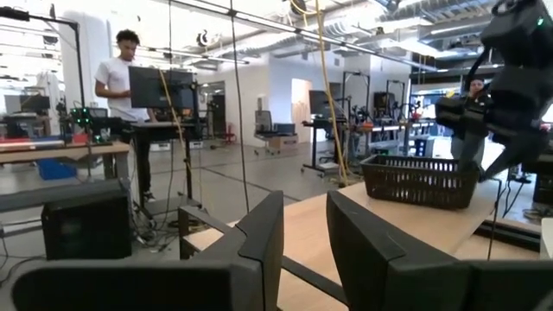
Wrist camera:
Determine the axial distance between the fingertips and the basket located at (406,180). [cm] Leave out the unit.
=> 27.0
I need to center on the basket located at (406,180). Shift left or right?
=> right
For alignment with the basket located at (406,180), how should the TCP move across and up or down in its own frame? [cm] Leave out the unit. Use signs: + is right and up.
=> (17.2, -11.1)
